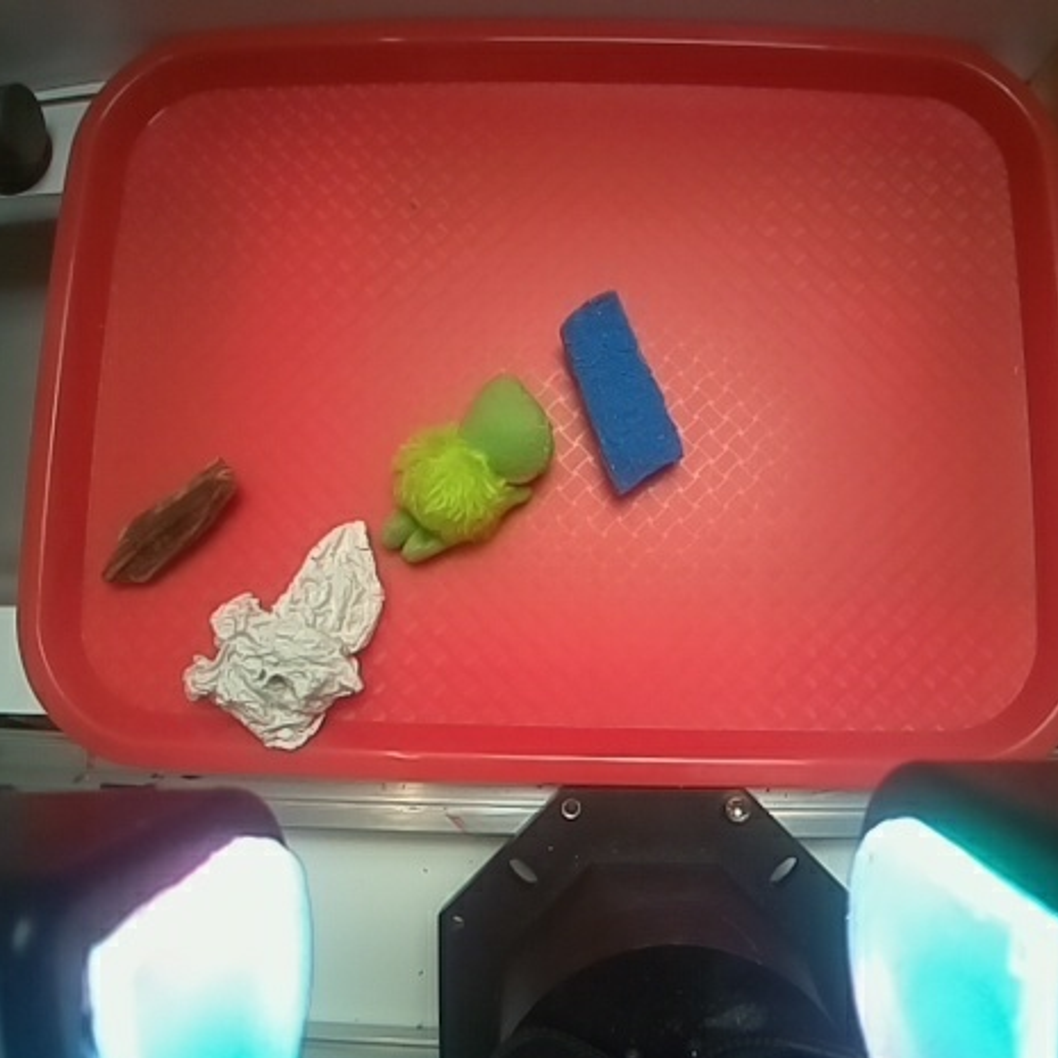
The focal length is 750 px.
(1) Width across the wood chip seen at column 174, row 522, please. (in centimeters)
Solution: Something like 2.3cm.
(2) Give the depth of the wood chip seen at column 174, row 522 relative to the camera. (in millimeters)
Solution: 313mm, roughly.
